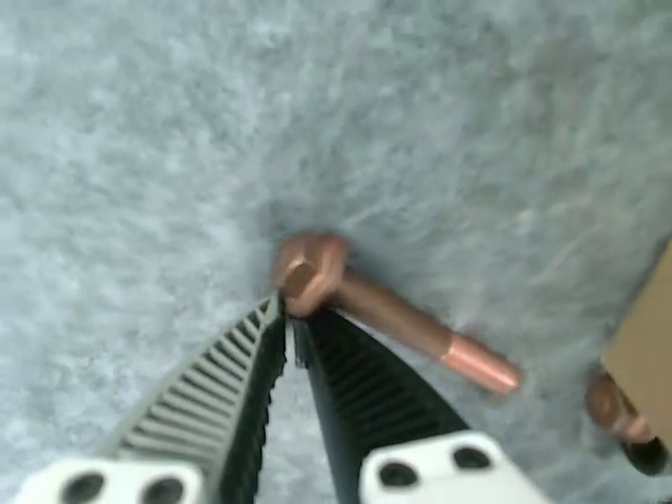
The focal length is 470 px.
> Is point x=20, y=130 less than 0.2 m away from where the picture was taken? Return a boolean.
true
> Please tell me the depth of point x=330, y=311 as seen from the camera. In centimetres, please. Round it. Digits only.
11
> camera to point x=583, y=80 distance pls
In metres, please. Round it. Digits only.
0.09
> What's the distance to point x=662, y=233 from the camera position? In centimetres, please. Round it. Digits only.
11
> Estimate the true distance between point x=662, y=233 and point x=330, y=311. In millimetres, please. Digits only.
80
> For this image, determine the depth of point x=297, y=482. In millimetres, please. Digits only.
149
